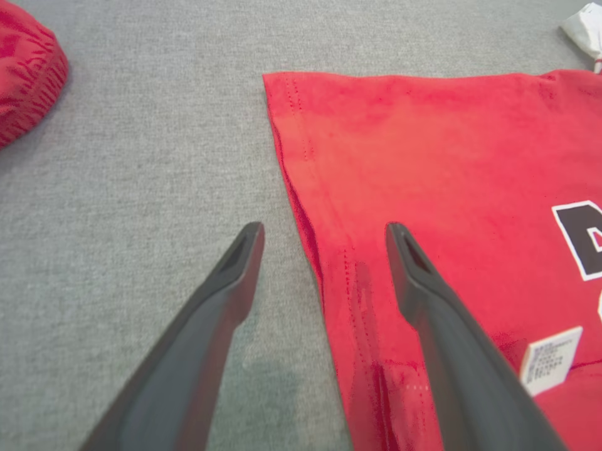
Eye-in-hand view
closer to viewer the spot at pixel (600, 341) vs the spot at pixel (417, 295): The spot at pixel (417, 295)
the spot at pixel (37, 298) → the spot at pixel (417, 295) length: 15 centimetres
distance from camera to the spot at pixel (246, 202): 15 centimetres
viewer distance to the spot at pixel (444, 51): 22 centimetres
nearer the camera, the spot at pixel (37, 298) or the spot at pixel (248, 47): The spot at pixel (37, 298)
depth of the spot at pixel (61, 218): 14 centimetres
estimated 3D distance, the spot at pixel (248, 47) to the spot at pixel (600, 341): 26 centimetres
